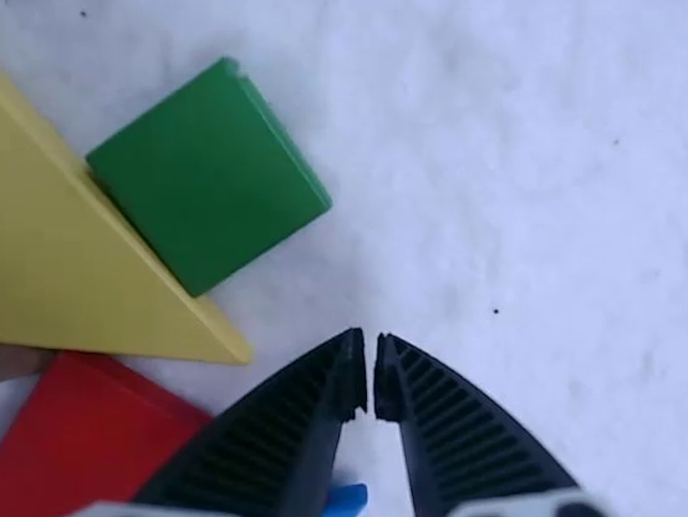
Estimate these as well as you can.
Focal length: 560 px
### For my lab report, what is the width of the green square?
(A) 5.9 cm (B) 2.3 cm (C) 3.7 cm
C

